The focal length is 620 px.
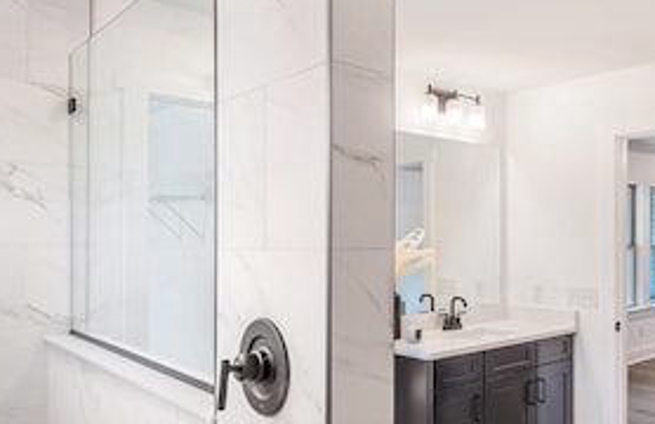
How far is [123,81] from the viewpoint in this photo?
243 centimetres

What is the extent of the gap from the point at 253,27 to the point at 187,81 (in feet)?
2.10

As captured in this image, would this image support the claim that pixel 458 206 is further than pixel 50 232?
Yes

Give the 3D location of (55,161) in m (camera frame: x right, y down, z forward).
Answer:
(-1.05, -0.18, 2.78)

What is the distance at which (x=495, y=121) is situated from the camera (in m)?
4.28

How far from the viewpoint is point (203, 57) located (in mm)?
1741

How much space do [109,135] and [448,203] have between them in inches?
87.9

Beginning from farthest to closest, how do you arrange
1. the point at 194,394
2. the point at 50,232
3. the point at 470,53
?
the point at 470,53
the point at 50,232
the point at 194,394

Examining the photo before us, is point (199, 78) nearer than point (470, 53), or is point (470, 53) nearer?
point (199, 78)

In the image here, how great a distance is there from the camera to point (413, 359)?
10.2 ft

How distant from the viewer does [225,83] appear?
56.7 inches

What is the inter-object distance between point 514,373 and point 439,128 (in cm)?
162

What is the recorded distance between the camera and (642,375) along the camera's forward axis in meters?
5.97

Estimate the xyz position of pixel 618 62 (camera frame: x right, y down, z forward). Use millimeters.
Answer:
(1710, -873, 3478)

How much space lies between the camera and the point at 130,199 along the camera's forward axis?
2.33 meters

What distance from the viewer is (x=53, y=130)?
9.13 feet

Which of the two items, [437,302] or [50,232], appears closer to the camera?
[50,232]

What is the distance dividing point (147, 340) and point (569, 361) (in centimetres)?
274

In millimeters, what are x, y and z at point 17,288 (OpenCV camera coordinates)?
(-1160, 316, 2661)

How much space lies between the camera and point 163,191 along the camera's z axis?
2075 mm

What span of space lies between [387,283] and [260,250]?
0.28 meters

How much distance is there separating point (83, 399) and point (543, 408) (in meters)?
2.55

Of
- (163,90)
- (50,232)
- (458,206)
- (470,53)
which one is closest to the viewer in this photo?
(163,90)
